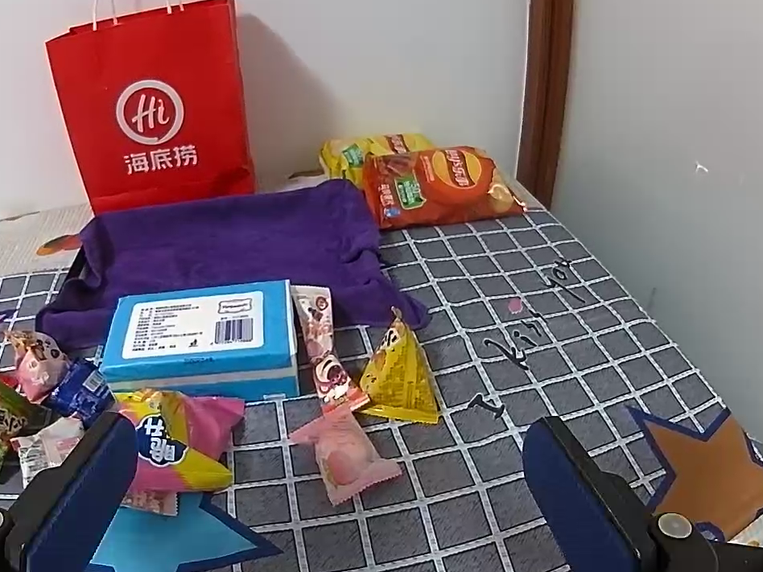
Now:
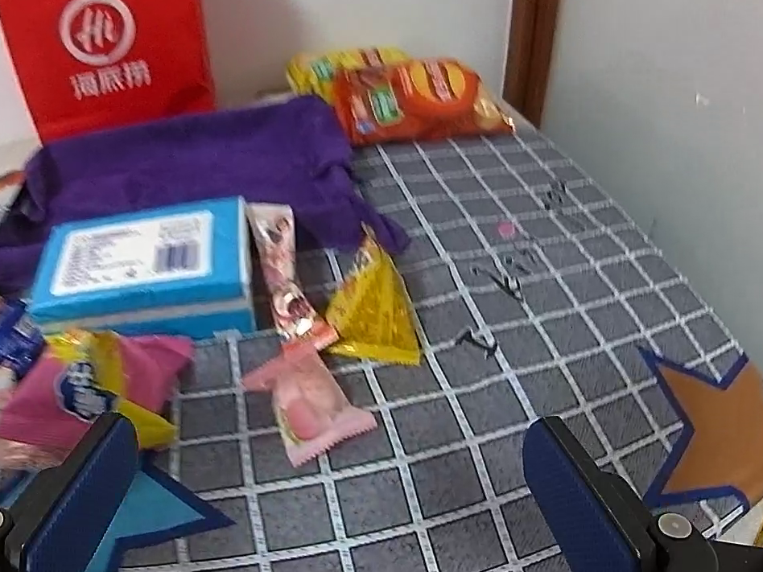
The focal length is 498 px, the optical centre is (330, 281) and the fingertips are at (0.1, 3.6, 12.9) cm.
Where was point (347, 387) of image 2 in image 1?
[377, 442]
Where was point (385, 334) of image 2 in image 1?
[409, 399]
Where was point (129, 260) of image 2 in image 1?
[192, 331]
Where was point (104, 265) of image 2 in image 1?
[169, 335]
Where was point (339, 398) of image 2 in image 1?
[370, 451]
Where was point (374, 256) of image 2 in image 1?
[401, 333]
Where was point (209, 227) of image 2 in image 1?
[261, 305]
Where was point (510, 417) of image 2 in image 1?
[513, 467]
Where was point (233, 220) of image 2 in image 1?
[282, 300]
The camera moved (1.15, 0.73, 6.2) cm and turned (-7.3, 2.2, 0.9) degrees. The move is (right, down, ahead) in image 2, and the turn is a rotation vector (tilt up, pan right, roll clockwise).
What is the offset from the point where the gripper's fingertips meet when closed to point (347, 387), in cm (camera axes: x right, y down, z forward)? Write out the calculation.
In image 1: (377, 442)
Lens distortion: too large to triangulate
Depth ≈ 30.8 cm
Right of the camera = (x - centre x) · depth / focal length = (347 - 330) · 30.8 / 498 = 1.1 cm
Down from the camera = (y - centre y) · depth / focal length = (387 - 281) · 30.8 / 498 = 6.6 cm
From the fingertips = (right, down, depth) - fingertips = (1.1, 6.6, 30.8) - (0.1, 3.6, 12.9) = (1.0, 3.0, 17.9) cm
Between the fingers? no
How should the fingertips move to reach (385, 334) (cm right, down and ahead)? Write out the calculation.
In image 1: (409, 399)
Lens distortion: small
With the camera's turn undone = (409, 399) rotated by (7.3, -2.2, -0.9) degrees = (389, 332)
Parallax in x = 389 - 385 = 4 px, too small to triangulate
Depth ≈ 31.8 cm
Right of the camera = (x - centre x) · depth / focal length = (385 - 330) · 31.8 / 498 = 3.5 cm
Down from the camera = (y - centre y) · depth / focal length = (334 - 281) · 31.8 / 498 = 3.4 cm
From the fingertips = (right, down, depth) - fingertips = (3.5, 3.4, 31.8) - (0.1, 3.6, 12.9) = (3.4, -0.2, 18.9) cm
Between the fingers? no
